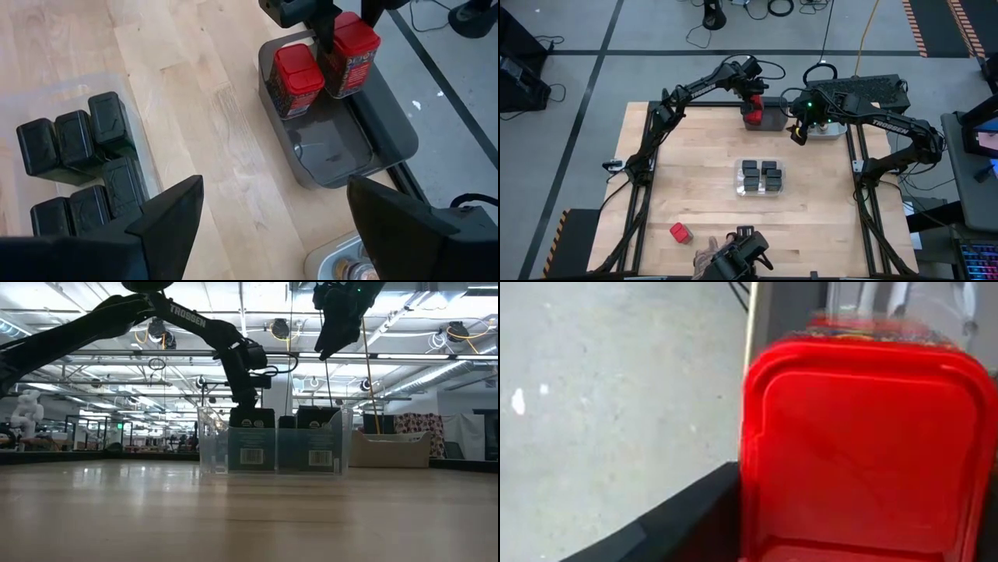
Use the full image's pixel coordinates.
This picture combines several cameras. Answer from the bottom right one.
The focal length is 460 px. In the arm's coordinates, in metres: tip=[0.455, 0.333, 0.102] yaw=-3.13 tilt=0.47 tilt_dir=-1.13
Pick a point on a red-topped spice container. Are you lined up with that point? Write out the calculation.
Red-topped spice container: pixel (856, 490)
Going straight down, the gripper lands at: (851, 489)
Error right in the picture ≈ 0.003 m
Error up in the picture ≈ 0.002 m
Picture right, in the arm's axes = (cos(yaw), sin(yaw)) = (cos(-3.13), sin(-3.13)) = (-1.000, -0.012)
Picture up, in the arm's axes = (-sin(yaw), cos(yaw)) = (0.012, -1.000)
Move = error right × picture right + error up × picture up = 0.003 × (-1.000, -0.012) + 0.002 × (0.012, -1.000) = (-0.003, -0.002) m
New position = tip + move = (0.455, 0.333) + (-0.003, -0.002) = (0.452, 0.331) m
Distance to move = √((-0.003)² + (-0.002)²) = 0.004 m
Lined up (within 0.02 m)? 0.004 < 0.02, so yes
